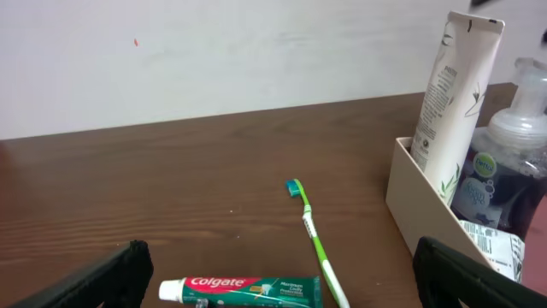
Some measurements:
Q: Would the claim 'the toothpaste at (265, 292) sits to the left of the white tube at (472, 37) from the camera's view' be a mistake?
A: no
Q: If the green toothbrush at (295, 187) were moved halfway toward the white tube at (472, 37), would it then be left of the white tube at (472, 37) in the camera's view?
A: yes
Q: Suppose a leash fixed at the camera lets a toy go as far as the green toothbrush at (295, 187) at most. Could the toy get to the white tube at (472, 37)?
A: yes
